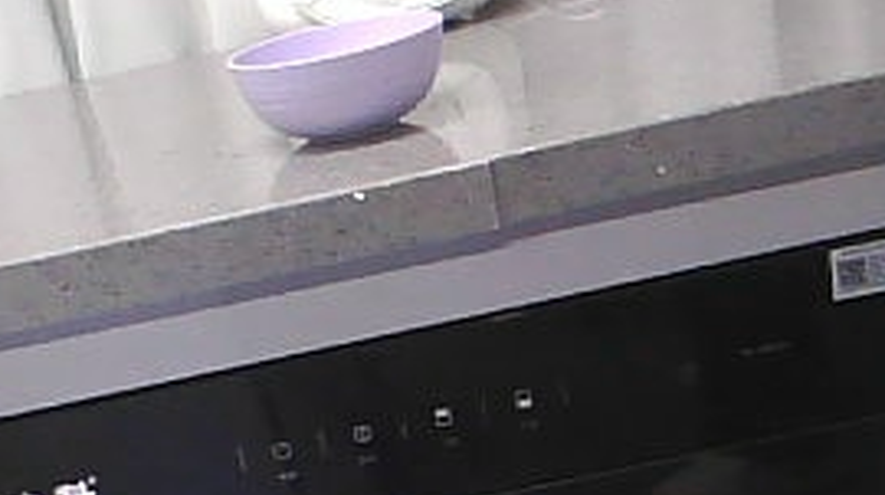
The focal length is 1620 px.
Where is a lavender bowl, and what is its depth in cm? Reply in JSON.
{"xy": [326, 80], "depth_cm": 93.6}
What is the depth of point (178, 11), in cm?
147.5
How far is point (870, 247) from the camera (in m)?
0.90
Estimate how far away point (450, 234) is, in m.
0.88
